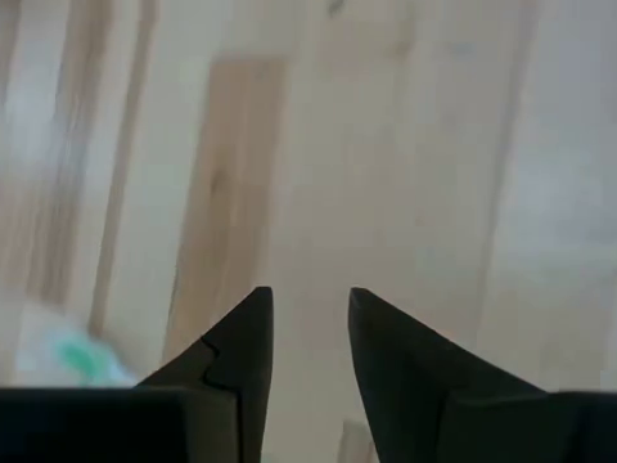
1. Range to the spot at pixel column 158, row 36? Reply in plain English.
The scene depth at the spot at pixel column 158, row 36 is 19.7 cm.
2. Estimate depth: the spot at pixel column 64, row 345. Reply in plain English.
The spot at pixel column 64, row 345 sits 20.3 cm from the camera.
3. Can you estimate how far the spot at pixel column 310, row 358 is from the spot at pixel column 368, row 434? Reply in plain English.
Going straight from the spot at pixel column 368, row 434 to the spot at pixel column 310, row 358 covers 3.8 cm.
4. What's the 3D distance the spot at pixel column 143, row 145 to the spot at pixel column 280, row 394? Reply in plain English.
The 3D distance between the spot at pixel column 143, row 145 and the spot at pixel column 280, row 394 comes to 13.3 cm.
